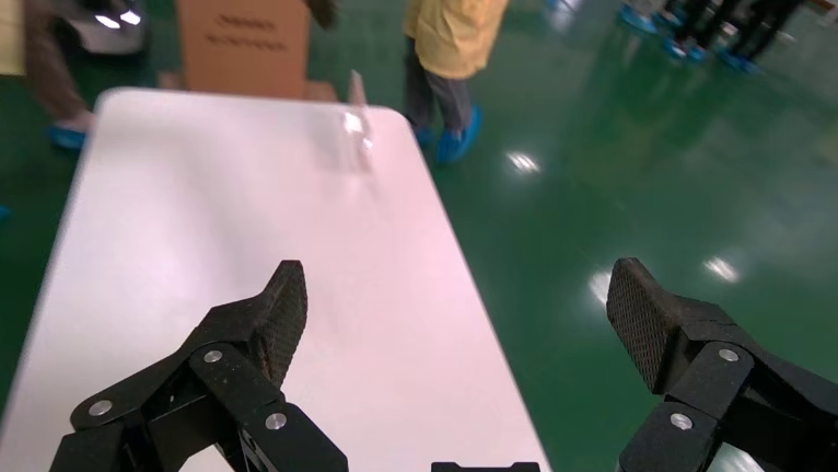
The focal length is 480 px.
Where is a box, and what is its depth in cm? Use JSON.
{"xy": [244, 20], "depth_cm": 138.2}
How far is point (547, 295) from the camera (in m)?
1.727
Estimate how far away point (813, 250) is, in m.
2.265
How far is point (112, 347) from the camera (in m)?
0.570
